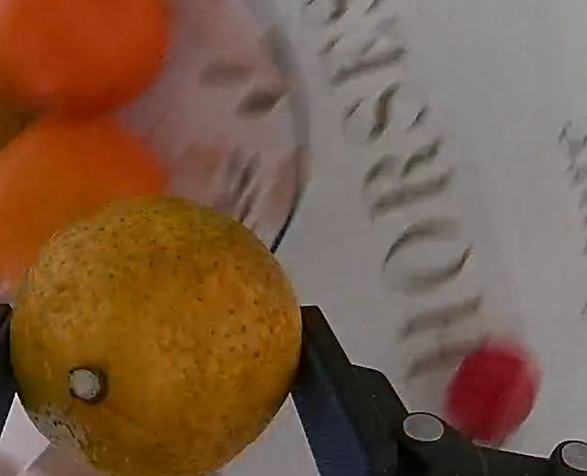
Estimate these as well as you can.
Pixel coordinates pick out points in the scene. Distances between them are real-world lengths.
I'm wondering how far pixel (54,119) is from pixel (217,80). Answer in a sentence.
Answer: The distance separating pixel (217,80) and pixel (54,119) is roughly 5.8 cm.
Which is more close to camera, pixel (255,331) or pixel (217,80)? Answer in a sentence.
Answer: Looking at pixel (255,331) and pixel (217,80), the camera sits closer to pixel (255,331).
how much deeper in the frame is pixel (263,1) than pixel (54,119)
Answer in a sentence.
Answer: The front-to-back separation from pixel (54,119) back to pixel (263,1) is 4.0 cm.
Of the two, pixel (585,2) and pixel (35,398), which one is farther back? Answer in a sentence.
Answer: Between pixel (585,2) and pixel (35,398), the one lying at greater depth is pixel (585,2).
